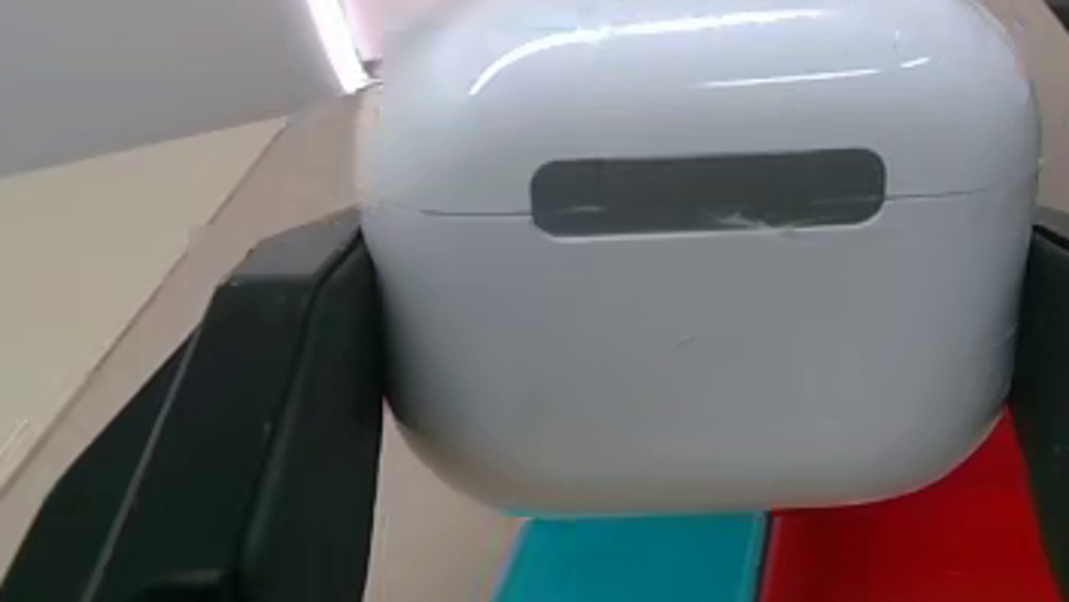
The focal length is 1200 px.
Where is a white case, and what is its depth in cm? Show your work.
Location: (775, 168)
Endpoints: (374, 256), (1027, 229)
Apparent size = √((1027 - 374)² + (256 - 229)²) = 654 px
Actual size ≈ 4.8 cm
Distance = focal length × actual size / apparent size = 1200 × 4.8 / 654 = 8.8 cm
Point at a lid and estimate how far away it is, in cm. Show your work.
Location: (885, 62)
Endpoints: (377, 104), (1026, 74)
Apparent size = √((1026 - 377)² + (104 - 74)²) = 650 px
Actual size ≈ 4.6 cm
Distance = focal length × actual size / apparent size = 1200 × 4.6 / 650 = 8.5 cm
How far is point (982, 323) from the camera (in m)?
0.09
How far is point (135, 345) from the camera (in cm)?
46.8
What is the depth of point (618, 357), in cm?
9.0
